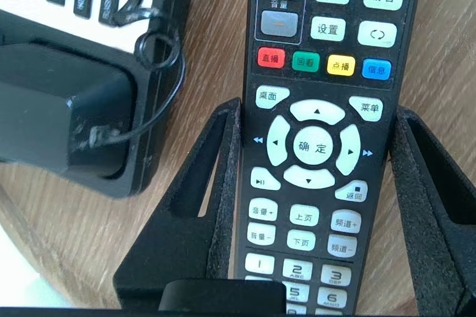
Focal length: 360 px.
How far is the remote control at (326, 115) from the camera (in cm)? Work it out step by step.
Actual span ≈ 4.9 cm
Endpoints: (244, 110), (393, 119)
Span in pixels = √((393 - 244)² + (119 - 110)²) = 149 px
Depth = focal length × actual span / span in pixels = 360 × 4.9 / 149 = 11.8 cm
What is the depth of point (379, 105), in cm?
11.6
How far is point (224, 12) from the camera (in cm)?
17.3
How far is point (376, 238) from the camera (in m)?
0.17
